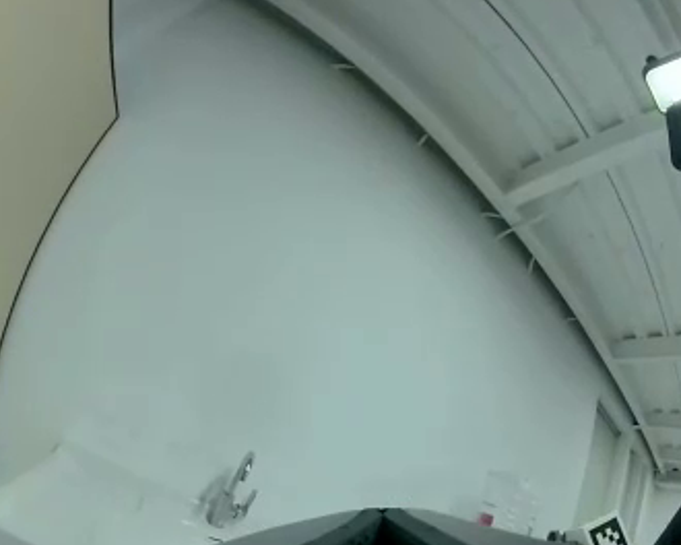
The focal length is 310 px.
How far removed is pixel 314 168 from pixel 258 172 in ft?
0.824

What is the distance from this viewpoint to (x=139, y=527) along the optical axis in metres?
0.658

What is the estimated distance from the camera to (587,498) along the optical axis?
2.069 meters

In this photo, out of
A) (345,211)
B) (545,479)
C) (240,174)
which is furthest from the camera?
(545,479)

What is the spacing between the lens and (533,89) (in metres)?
1.400

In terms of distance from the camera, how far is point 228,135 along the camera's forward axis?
124.3 centimetres

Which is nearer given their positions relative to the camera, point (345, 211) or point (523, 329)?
point (345, 211)

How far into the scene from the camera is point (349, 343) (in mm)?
1213

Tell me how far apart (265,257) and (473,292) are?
1139 mm

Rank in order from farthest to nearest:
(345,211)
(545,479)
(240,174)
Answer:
(545,479), (345,211), (240,174)

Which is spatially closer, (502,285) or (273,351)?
(273,351)

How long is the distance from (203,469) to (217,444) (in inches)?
3.64

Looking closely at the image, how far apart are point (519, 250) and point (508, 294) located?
0.401 meters

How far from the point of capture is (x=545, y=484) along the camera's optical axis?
1587mm

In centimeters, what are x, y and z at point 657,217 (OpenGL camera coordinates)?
(185.4, 46.8, -140.5)

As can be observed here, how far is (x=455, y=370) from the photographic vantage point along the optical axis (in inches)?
56.77

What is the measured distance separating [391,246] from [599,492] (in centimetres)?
379.0

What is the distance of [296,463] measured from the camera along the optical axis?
959 millimetres

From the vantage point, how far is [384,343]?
128.9cm

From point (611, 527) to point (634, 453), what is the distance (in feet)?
17.037

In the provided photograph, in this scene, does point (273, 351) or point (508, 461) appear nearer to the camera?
point (273, 351)

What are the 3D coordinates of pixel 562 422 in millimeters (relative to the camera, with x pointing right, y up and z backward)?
(1712, -1070, -1861)

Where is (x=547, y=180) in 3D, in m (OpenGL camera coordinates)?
(1.072, 0.546, -1.507)
